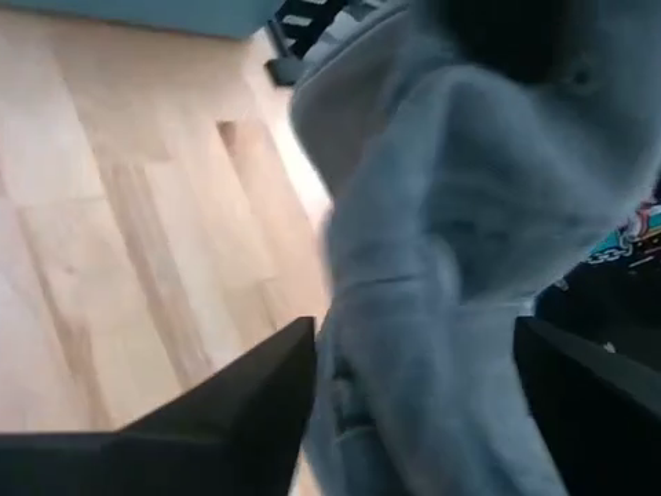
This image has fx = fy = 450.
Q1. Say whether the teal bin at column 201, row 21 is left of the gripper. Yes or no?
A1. Yes.

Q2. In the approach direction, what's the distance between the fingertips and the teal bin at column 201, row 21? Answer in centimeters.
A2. 29.6

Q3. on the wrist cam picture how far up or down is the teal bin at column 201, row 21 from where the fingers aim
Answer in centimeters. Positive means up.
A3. 10.8

